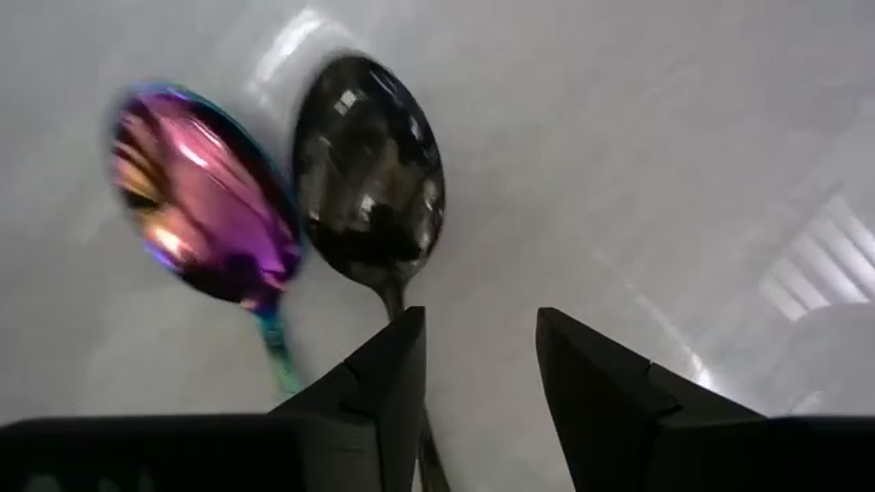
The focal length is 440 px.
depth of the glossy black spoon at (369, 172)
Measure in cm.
14.6 cm
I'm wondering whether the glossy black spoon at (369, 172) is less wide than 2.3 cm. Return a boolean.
False
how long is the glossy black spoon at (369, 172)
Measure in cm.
7.5 cm
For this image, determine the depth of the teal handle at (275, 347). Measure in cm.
16.8 cm
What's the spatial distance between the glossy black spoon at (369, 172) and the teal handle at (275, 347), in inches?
3.0 in
